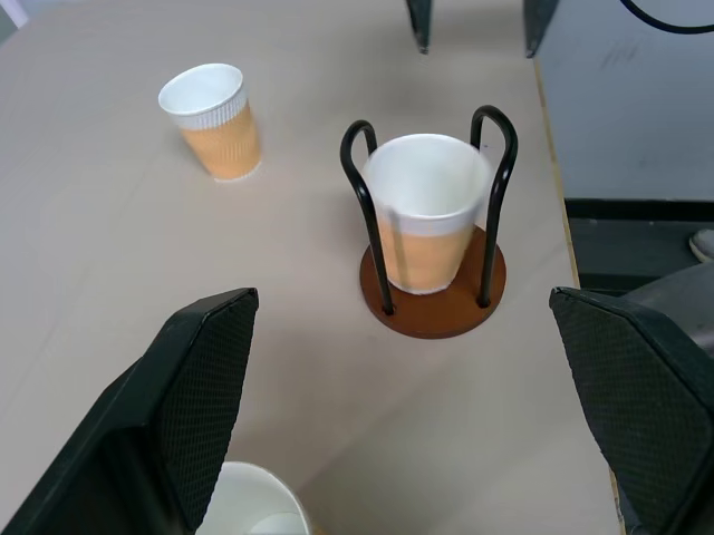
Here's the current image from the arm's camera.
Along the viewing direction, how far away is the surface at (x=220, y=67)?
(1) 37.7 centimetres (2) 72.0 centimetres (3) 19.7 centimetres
(1) 37.7 centimetres
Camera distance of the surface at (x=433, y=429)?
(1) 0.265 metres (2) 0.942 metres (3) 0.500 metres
(1) 0.265 metres
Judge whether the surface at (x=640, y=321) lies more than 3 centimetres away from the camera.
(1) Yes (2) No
(1) Yes
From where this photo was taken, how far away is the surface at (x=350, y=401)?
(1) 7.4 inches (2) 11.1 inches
(2) 11.1 inches
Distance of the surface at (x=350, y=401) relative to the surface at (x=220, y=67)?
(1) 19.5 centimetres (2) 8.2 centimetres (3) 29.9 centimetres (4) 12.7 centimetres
(3) 29.9 centimetres
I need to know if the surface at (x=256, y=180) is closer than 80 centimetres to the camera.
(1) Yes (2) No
(1) Yes
